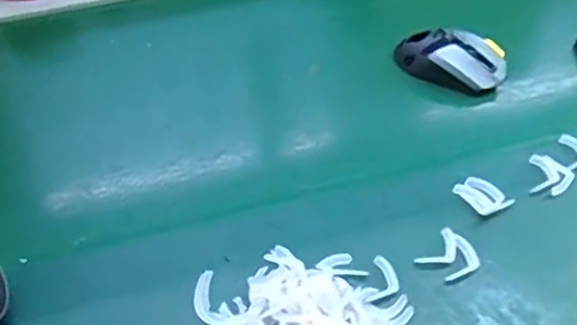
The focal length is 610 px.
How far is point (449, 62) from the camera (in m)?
0.65
